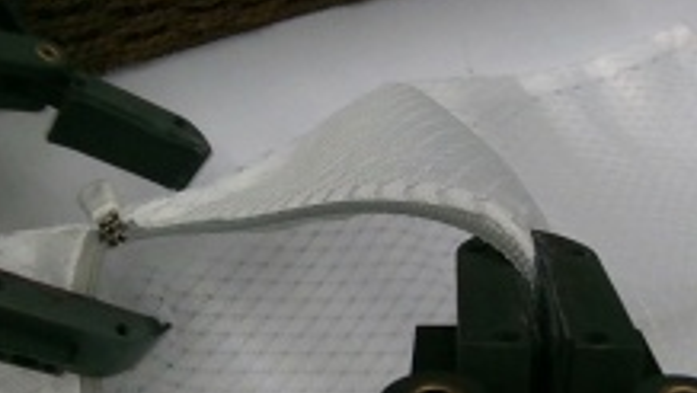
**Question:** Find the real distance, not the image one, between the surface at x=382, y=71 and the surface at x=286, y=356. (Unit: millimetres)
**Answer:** The distance is about 143 millimetres.

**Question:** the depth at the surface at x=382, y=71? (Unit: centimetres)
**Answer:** I'd estimate 31.2 centimetres.

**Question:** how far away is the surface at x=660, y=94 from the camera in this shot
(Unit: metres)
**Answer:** The depth is 0.314 metres.

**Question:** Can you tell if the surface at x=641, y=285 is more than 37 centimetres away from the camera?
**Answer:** no

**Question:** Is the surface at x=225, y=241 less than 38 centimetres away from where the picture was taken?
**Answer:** yes

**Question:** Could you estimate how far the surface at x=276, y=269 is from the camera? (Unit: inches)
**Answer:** I'd estimate 9.5 inches.

